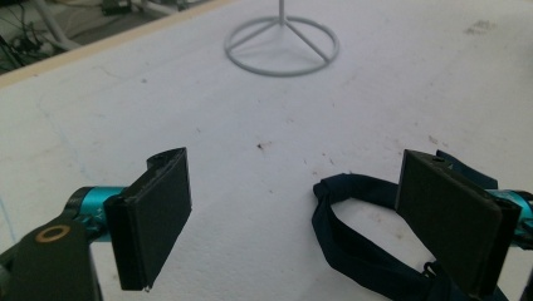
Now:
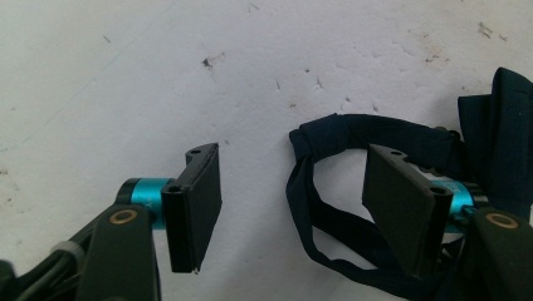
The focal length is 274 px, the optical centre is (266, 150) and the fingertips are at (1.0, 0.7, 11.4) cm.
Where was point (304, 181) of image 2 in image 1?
[325, 209]
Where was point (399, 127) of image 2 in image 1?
[384, 185]
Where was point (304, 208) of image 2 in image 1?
[327, 226]
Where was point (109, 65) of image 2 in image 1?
[198, 144]
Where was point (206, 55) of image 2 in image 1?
[260, 142]
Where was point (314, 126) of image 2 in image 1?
[330, 179]
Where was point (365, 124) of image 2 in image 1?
[363, 181]
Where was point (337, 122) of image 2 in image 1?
[345, 177]
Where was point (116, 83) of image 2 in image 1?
[200, 153]
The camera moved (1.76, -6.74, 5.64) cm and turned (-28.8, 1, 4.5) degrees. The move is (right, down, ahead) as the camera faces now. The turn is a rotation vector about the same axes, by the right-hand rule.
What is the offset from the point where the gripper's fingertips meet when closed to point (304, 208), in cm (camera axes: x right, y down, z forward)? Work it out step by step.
In image 1: (327, 226)
Lens distortion: small
With the camera's turn undone = (327, 226) rotated by (28.8, -1, -4.5) degrees = (322, 81)
Shift in y = 81 - 208 = -127 px
Pixels from centre = 81 - 150 = -69 px
Depth = (focal length * move down - pixels from centre * move ahead) / shift = (274 * (-6.74) - (-69) * 5.64) / (-127) = (-1846.76 - (-389.16)) / (-127) = -1457.6 / (-127) = 11.5 cm
Right of the camera = (x - centre x) * depth / focal length = (304 - 266) * 11.5 / 274 = 1.6 cm
Down from the camera = (y - centre y) * depth / focal length = (208 - 150) * 11.5 / 274 = 2.4 cm
Offset = (right, down, depth) - fingertips = (1.6, 2.4, 11.5) - (1.0, 0.7, 11.4) = (0.6, 1.7, 0.1) cm
Between the fingers? maybe
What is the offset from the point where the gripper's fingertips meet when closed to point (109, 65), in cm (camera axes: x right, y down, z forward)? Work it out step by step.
In image 1: (198, 144)
Lens distortion: small
With the camera's turn undone = (198, 144) rotated by (28.8, -1, -4.5) degrees = (176, -2)
Shift in x = 176 - 109 = 67 px
Pixels from centre = 176 - 266 = -90 px
Depth = (focal length * move right - pixels from centre * move ahead) / shift = (274 * 1.76 - (-90) * 5.64) / 67 = (482.24 - (-507.6)) / 67 = 989.84 / 67 = 14.8 cm
Right of the camera = (x - centre x) * depth / focal length = (109 - 266) * 14.8 / 274 = -8.5 cm
Down from the camera = (y - centre y) * depth / focal length = (65 - 150) * 14.8 / 274 = -4.6 cm
Offset = (right, down, depth) - fingertips = (-8.5, -4.6, 14.8) - (1.0, 0.7, 11.4) = (-9.5, -5.3, 3.4) cm
Between the fingers? no
